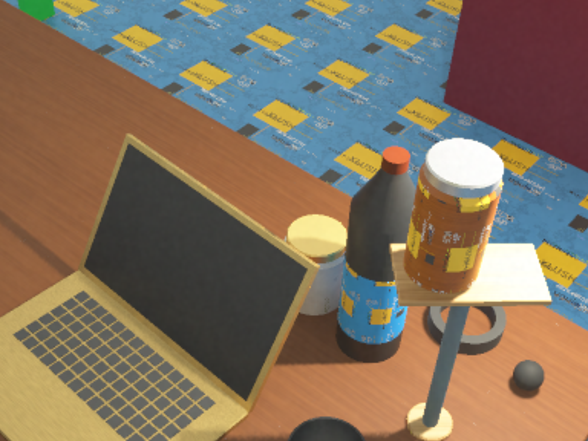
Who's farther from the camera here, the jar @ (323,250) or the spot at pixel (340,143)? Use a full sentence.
Comparing the spot at pixel (340,143) and the jar @ (323,250), the more distant object is the spot at pixel (340,143).
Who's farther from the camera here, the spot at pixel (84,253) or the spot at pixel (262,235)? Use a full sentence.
Comparing the spot at pixel (262,235) and the spot at pixel (84,253), the more distant object is the spot at pixel (84,253).
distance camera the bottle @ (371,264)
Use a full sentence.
Seen from the camera, the bottle @ (371,264) lies at a depth of 102.0 centimeters.
